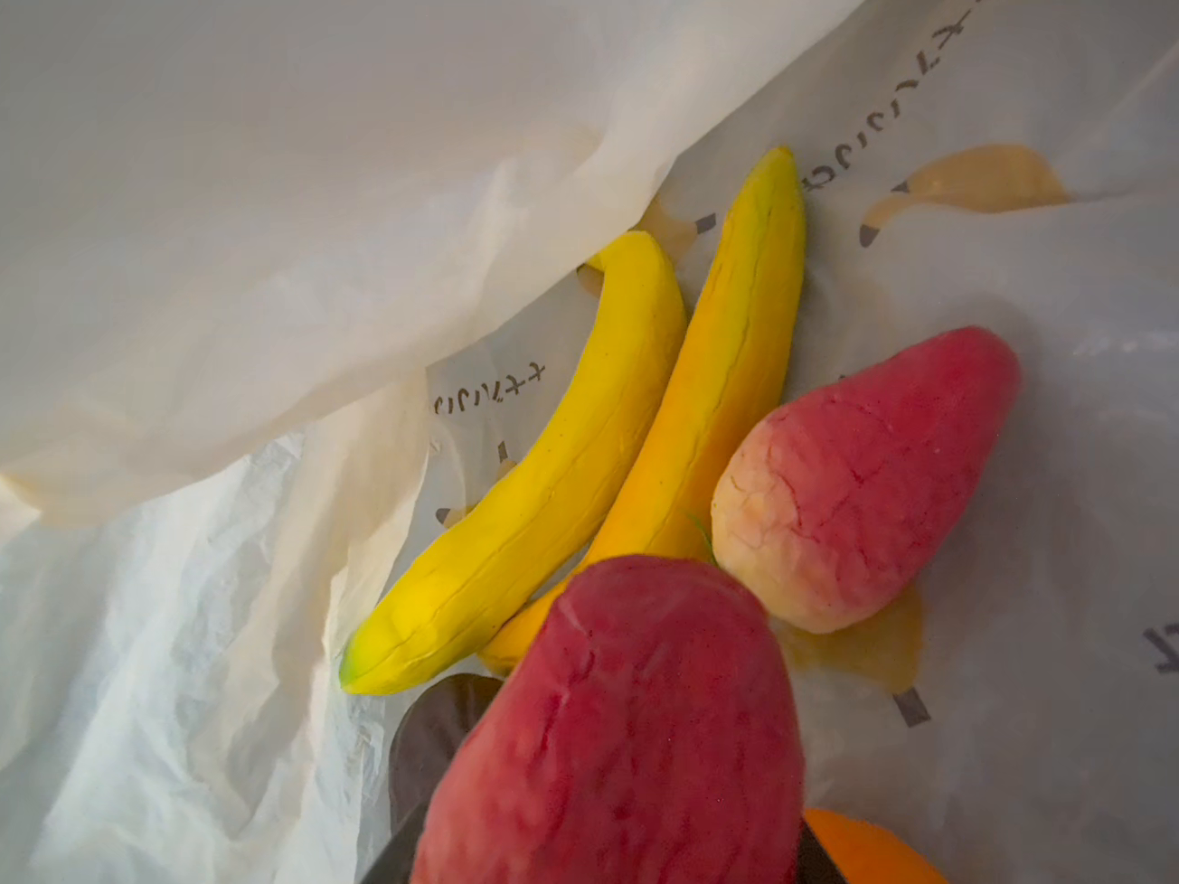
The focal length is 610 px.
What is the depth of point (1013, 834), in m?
0.12
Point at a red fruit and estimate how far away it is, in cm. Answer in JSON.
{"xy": [608, 848], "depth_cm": 6.6}
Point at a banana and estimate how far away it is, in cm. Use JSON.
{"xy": [469, 580], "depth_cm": 18.6}
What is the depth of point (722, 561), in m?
0.13
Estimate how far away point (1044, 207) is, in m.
0.15
